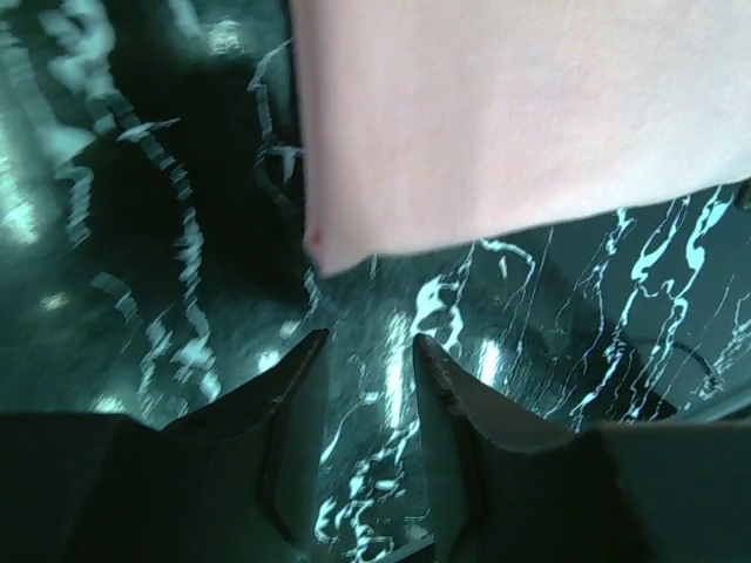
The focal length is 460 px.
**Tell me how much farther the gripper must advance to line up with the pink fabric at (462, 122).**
2.7 cm

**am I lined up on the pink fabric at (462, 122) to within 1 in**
Nope

